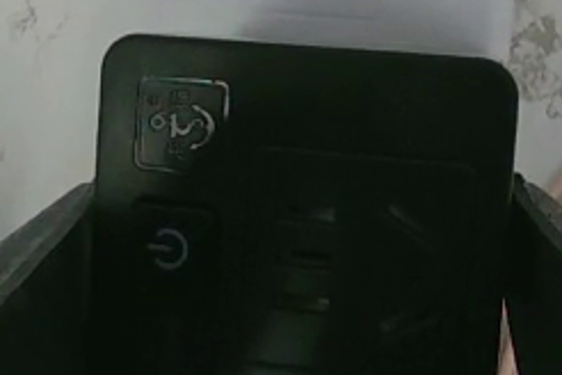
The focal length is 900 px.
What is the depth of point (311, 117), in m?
0.121
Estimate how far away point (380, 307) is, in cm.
12.1
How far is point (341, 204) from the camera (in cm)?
12.1
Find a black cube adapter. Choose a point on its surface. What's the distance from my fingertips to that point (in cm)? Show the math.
Where the fingertips would meet: at (304, 205), depth ≈ 14.9 cm
Black cube adapter: at (302, 202), depth ≈ 12.1 cm
Ahead = object depth - fingertip depth = 12.1 - 14.9 = -2.8 cm
Right of the fingertips ≈ 0.0 cm
Down from the fingertips ≈ -0.4 cm
Straight-line distance = √(ahead² + right² + down²) = √((-2.8)² + 0.0² + (-0.4)²) = 2.8 cm
